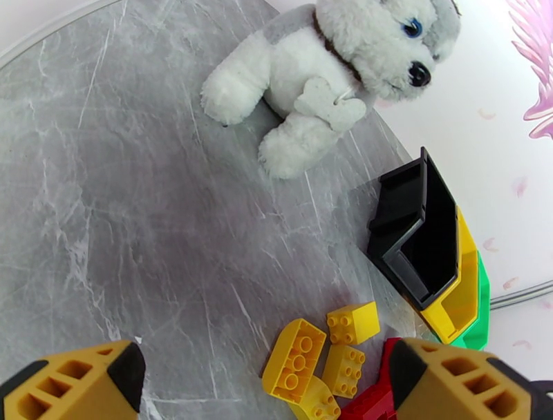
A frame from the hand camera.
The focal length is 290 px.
(1) how far till the fingertips are even with the yellow legos at (294, 359)
1: 0.14 m
2: 0.07 m
3: 0.27 m
4: 0.56 m
Solution: 2: 0.07 m
(2) Which way, up or down in the wrist camera picture, should the jaws move so they point straight at the yellow legos at (294, 359)?
1: up
2: down
Solution: 2: down
(3) Would a move to the left bring the gripper in line with the yellow legos at (294, 359)?
1: No
2: Yes
Solution: 1: No
